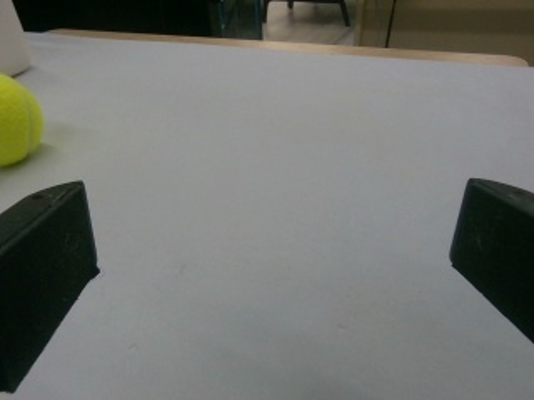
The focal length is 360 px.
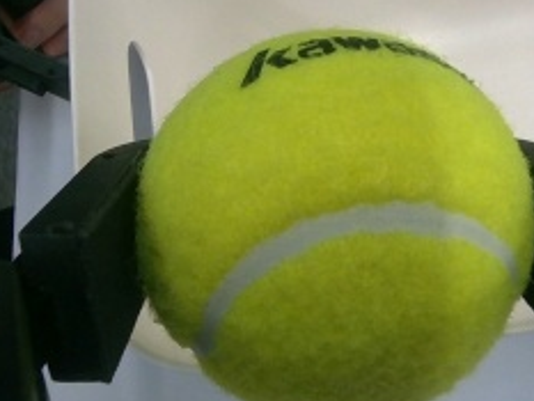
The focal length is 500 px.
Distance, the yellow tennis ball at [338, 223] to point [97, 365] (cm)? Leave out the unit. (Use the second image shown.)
4.3

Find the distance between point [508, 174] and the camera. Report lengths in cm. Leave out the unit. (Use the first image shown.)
21.7

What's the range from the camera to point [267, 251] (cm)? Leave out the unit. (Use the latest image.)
6.8

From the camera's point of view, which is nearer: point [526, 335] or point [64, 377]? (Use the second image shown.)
point [64, 377]

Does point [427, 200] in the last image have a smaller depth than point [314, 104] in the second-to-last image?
Yes

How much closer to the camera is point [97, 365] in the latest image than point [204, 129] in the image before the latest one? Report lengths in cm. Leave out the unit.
20.9

